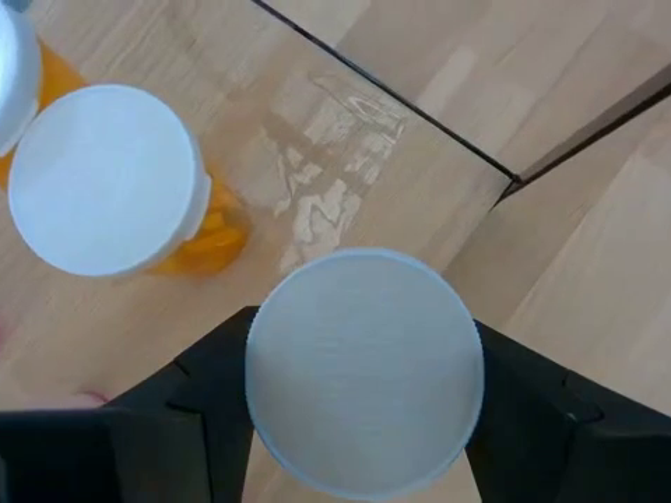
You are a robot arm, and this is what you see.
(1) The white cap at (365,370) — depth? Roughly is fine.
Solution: About 3 in.
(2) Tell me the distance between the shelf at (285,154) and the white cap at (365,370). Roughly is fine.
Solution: Approximately 4 in.
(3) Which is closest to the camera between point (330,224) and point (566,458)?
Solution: point (566,458)
